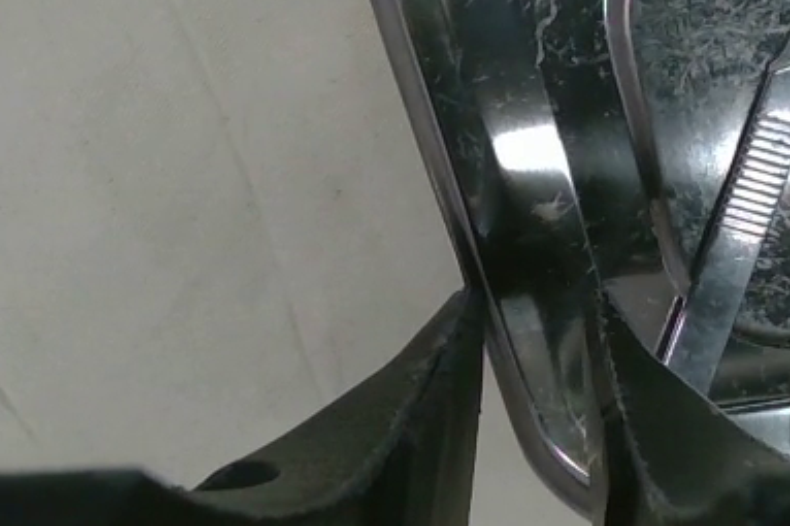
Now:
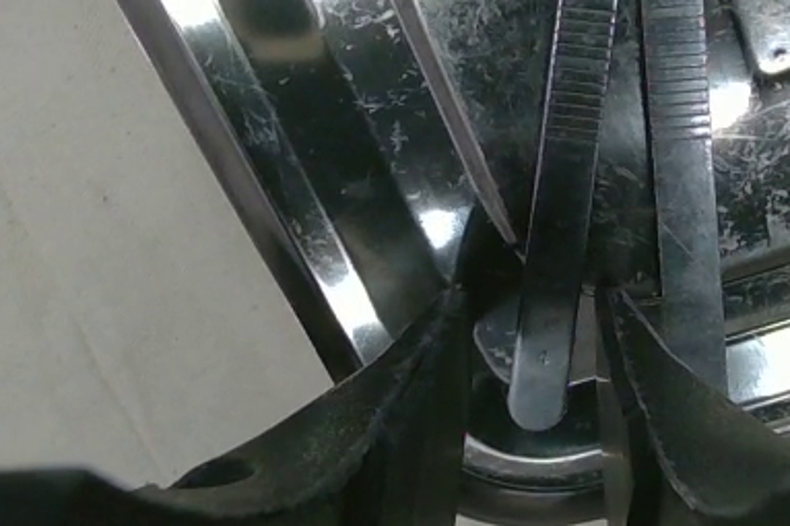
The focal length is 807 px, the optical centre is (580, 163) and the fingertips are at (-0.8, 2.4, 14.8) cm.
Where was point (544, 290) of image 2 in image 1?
[699, 324]
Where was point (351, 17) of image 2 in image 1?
[568, 56]
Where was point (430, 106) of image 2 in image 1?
[625, 144]
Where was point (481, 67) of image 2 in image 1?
[681, 115]
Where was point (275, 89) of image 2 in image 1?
[490, 112]
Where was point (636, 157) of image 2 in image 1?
out of view
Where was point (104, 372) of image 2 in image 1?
[306, 351]
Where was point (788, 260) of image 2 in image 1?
out of view
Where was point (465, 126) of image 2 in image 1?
[654, 166]
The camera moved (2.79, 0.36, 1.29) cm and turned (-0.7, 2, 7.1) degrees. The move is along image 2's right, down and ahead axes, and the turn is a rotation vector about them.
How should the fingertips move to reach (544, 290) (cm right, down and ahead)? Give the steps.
Match in image 1: (699, 324)
Lens distortion: small
Without the rotation = (699, 324) rotated by (0.7, -2, -7.1) degrees = (688, 299)
Disparity in x = 688 - 544 = 144 px
Pixels from centre = 688 - 580 = 108 px
Depth = (focal length * move right - pixels from centre * move ahead) / disparity = (807 * 2.79 - 108 * 1.29) / 144 = (2251.53 - 139.32) / 144 = 2112.21 / 144 = 14.7 cm
Right of the camera = (x - centre x) * depth / focal length = (544 - 580) * 14.7 / 807 = -0.7 cm
Down from the camera = (y - centre y) * depth / focal length = (290 - 163) * 14.7 / 807 = 2.3 cm
Offset = (right, down, depth) - fingertips = (-0.7, 2.3, 14.7) - (-0.8, 2.4, 14.8) = (0.1, -0.1, -0.1) cm
Between the fingers? yes
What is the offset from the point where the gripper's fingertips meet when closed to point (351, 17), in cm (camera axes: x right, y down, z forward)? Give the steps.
Match in image 1: (568, 56)
Lens distortion: small
Without the rotation = (568, 56) rotated by (0.7, -2, -7.1) degrees = (526, 50)
Disparity in x = 526 - 351 = 175 px
Pixels from centre = 526 - 580 = -54 px
Depth = (focal length * move right - pixels from centre * move ahead) / disparity = (807 * 2.79 - (-54) * 1.29) / 175 = (2251.53 - (-69.66)) / 175 = 2321.19 / 175 = 13.3 cm
Right of the camera = (x - centre x) * depth / focal length = (351 - 580) * 13.3 / 807 = -3.8 cm
Down from the camera = (y - centre y) * depth / focal length = (17 - 163) * 13.3 / 807 = -2.4 cm
Offset = (right, down, depth) - fingertips = (-3.8, -2.4, 13.3) - (-0.8, 2.4, 14.8) = (-3.0, -4.8, -1.5) cm
Between the fingers? no
